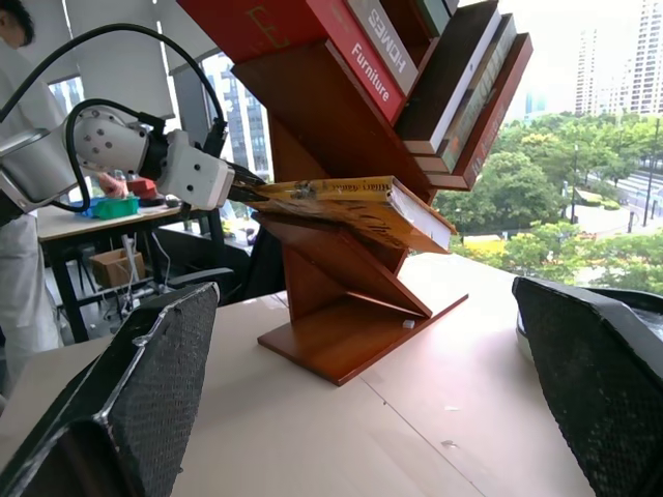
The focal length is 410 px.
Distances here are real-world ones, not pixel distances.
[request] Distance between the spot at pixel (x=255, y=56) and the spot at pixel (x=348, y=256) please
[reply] 9.8 inches
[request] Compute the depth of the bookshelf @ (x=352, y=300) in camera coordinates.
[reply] 25.9 inches
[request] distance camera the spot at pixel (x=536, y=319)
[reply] 3.6 inches
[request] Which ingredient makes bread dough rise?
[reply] Yeast
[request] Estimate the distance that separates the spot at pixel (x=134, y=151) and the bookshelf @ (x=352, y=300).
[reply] 15.7 inches
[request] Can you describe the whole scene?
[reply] A robot arm is reaching towards a yellow book on a slanted brown wooden bookshelf, with more books on the upper shelves. Dark gripper fingers frame the view from both sides. Behind them are a worktable with a person beside it and large windows looking out on trees and buildings.
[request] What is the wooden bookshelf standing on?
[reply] A light-coloured tabletop
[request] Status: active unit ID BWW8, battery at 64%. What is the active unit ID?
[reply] BWW8
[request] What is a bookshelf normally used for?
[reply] It is used for storing and displaying books.
